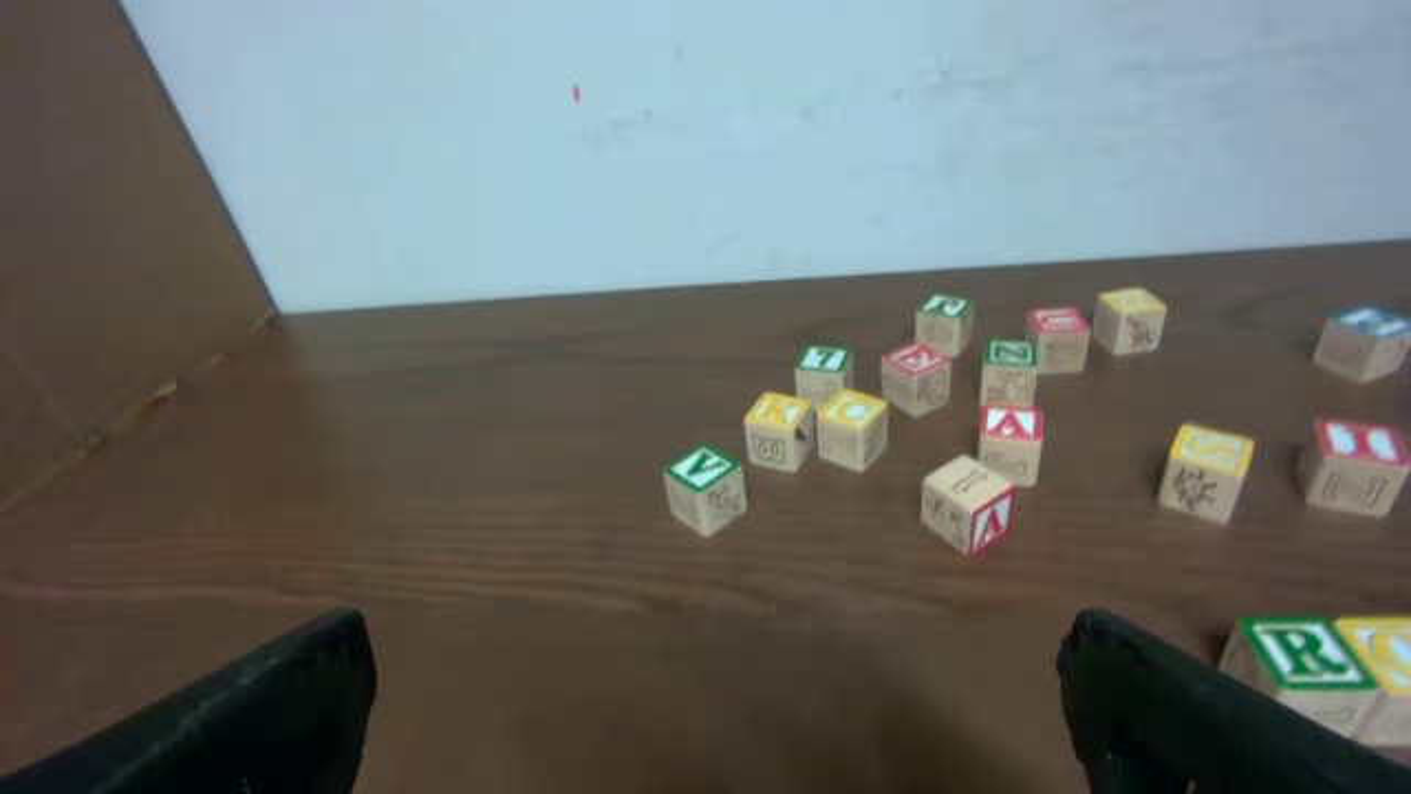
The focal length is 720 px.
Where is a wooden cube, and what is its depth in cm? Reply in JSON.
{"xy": [966, 495], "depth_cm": 32.5}
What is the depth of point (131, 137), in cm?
56.6
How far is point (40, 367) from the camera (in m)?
0.50
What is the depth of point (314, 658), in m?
0.08
